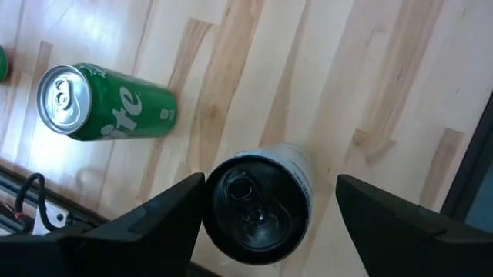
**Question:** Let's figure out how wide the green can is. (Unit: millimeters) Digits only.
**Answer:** 59

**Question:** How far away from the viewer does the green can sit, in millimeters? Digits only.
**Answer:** 193

